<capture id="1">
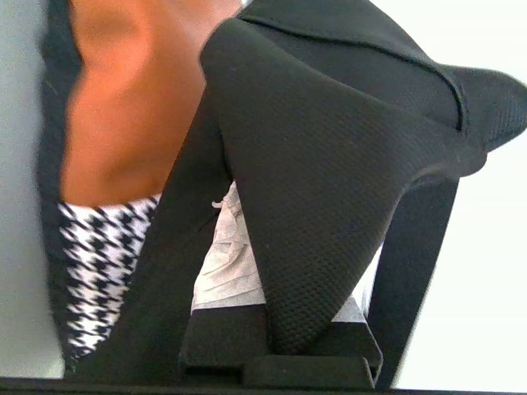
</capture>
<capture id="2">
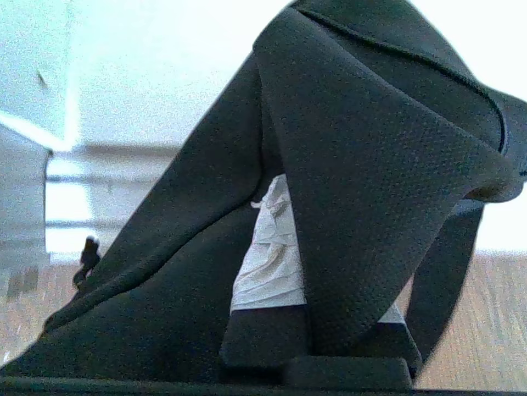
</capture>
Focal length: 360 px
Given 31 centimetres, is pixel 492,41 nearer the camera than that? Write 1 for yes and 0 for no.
0

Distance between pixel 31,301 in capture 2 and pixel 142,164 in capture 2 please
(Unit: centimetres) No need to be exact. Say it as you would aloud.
nineteen centimetres

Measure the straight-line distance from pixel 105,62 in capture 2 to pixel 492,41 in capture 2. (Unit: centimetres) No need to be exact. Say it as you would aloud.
forty-three centimetres

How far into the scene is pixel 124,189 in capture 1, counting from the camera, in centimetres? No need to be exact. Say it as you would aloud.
twenty-four centimetres

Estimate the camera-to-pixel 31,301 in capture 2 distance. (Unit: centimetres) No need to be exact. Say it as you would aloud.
thirty-seven centimetres

